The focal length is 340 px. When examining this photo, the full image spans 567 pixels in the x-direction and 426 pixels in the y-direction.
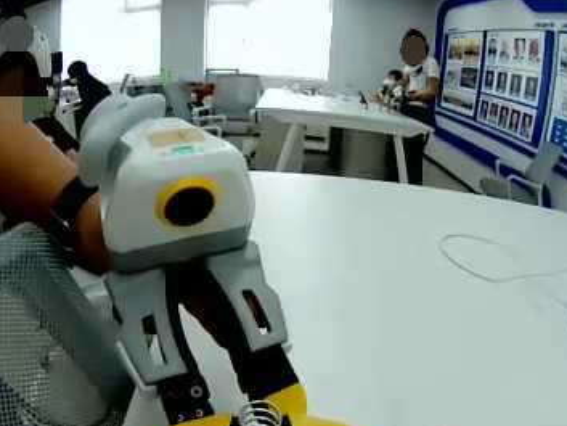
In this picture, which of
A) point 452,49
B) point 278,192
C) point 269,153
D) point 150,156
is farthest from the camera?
point 452,49

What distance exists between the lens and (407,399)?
0.256 meters

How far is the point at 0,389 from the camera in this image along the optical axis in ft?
0.473

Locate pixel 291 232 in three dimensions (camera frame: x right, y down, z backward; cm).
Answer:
(1.3, 3.0, -53.3)

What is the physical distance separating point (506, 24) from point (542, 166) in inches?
64.19

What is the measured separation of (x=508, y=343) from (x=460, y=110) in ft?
13.222

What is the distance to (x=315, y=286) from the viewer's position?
15.89 inches

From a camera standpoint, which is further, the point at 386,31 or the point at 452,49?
the point at 386,31

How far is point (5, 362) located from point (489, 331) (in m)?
0.483

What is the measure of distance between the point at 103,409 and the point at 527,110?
3390 mm

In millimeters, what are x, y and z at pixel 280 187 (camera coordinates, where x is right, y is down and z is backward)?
(-6, -54, -713)

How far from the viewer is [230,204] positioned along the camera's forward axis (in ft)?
0.551

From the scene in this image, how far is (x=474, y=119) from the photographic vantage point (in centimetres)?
329.2

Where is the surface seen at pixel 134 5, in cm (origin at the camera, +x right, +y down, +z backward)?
(-204.6, -308.3, -389.6)

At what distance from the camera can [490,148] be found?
118.44 inches

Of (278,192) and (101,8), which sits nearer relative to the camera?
(278,192)

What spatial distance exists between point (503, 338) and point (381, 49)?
4659mm

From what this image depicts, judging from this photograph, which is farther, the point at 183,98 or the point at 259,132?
the point at 259,132

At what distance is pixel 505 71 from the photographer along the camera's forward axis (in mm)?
2652

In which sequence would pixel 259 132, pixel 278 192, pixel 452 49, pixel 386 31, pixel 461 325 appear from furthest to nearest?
pixel 386 31, pixel 452 49, pixel 259 132, pixel 278 192, pixel 461 325

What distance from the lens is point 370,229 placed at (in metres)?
0.564

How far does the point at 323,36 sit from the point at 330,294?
14.844 feet

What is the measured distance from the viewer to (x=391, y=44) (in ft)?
13.554
